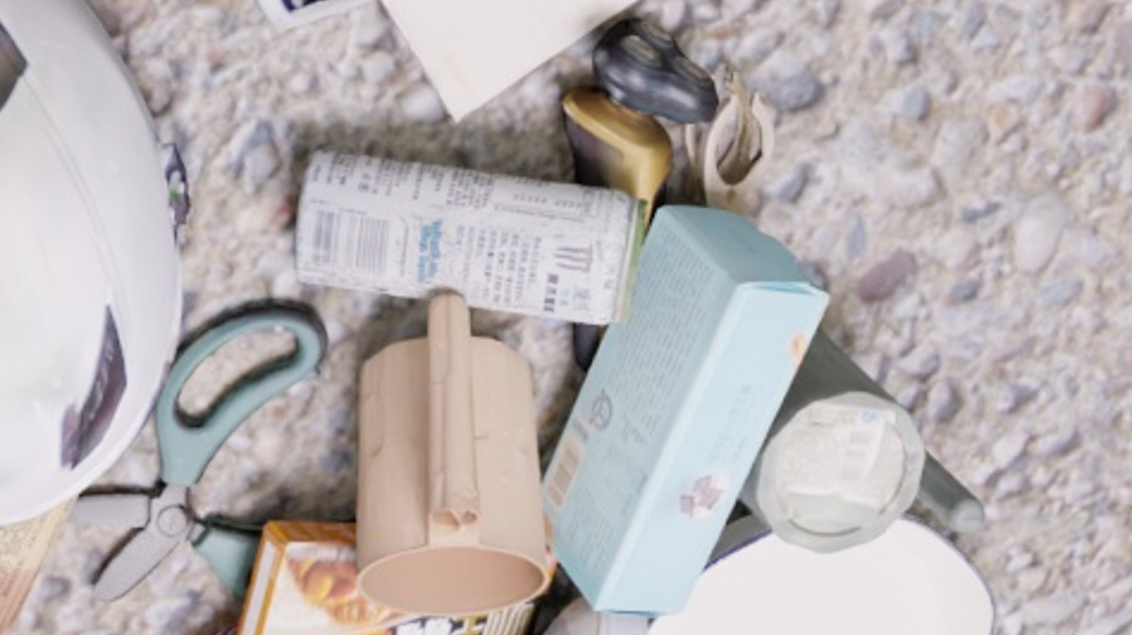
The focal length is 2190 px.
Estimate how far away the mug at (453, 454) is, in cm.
95.6
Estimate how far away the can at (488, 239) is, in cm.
94.3
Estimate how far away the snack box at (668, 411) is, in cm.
97.4
